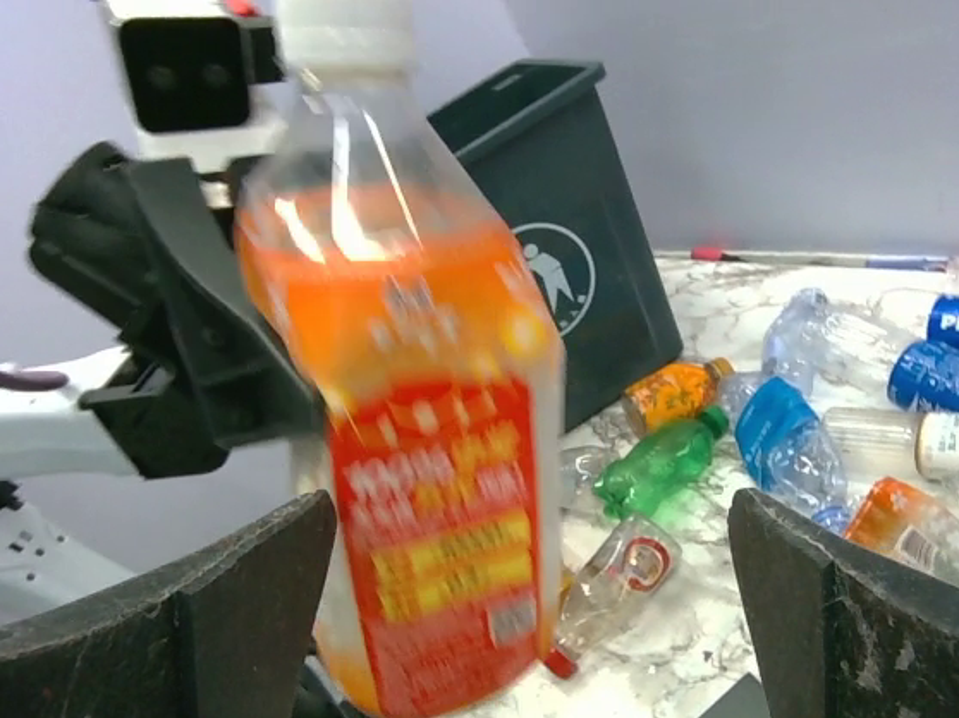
Straight-line distance from the fingertips of the gripper to the orange-banded bottle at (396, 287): at most 3 inches?
A: No
B: Yes
B
is the white cap at (330, 35) sitting to the left of the fingers?
A: Yes
B: No
A
To get the white cap at (330, 35) onto the orange-banded bottle, is the required image direction down or up?
A: up
B: down
B
